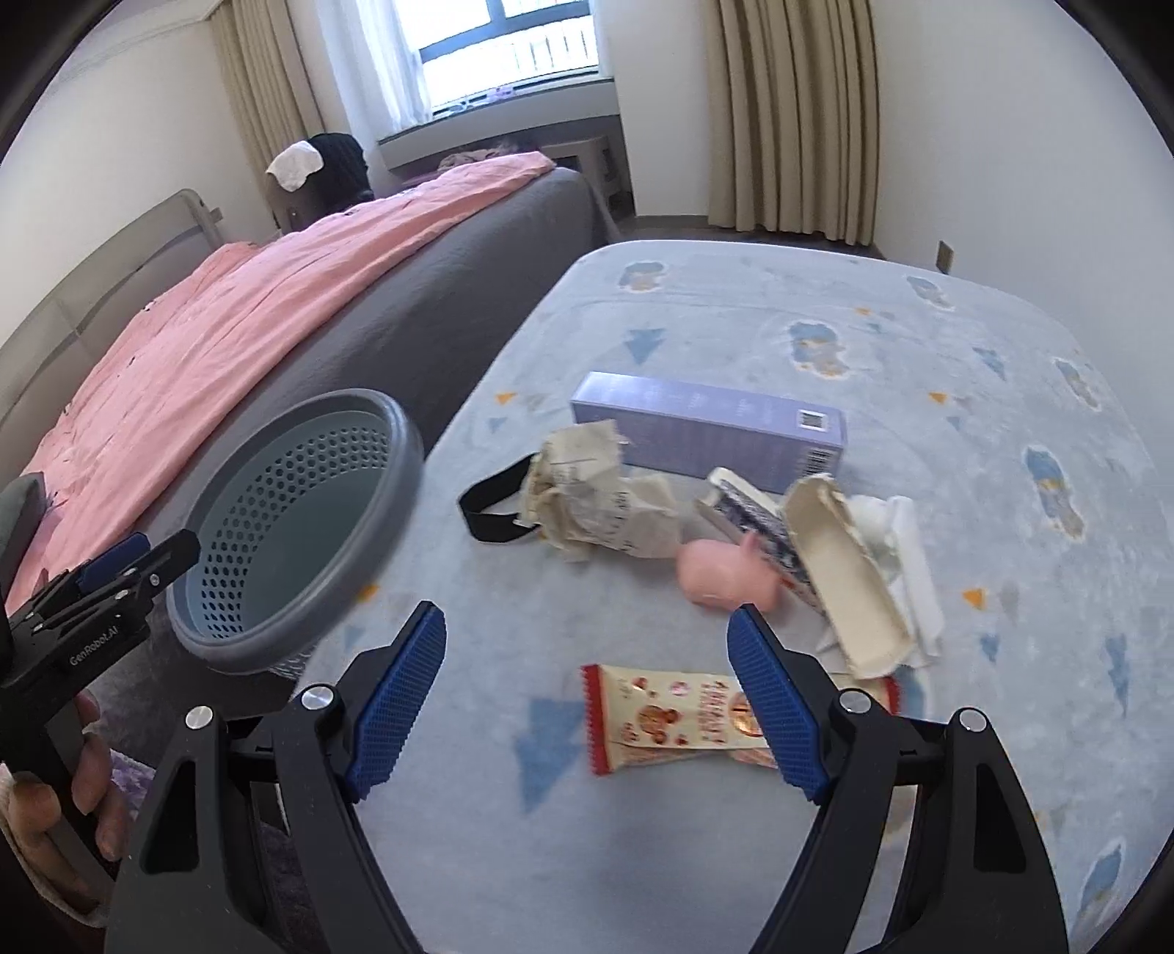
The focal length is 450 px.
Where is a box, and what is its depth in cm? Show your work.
Position in the image: (682, 428)
Endpoints: (698, 477), (715, 387)
Size in pixels = √((715 - 698)² + (477 - 387)²) = 92 px
Actual size ≈ 5.1 cm
Depth = focal length · actual size / size in pixels = 450 · 5.1 / 92 = 24.9 cm
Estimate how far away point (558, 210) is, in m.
0.860
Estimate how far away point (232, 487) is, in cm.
34.5
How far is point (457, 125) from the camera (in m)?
1.700
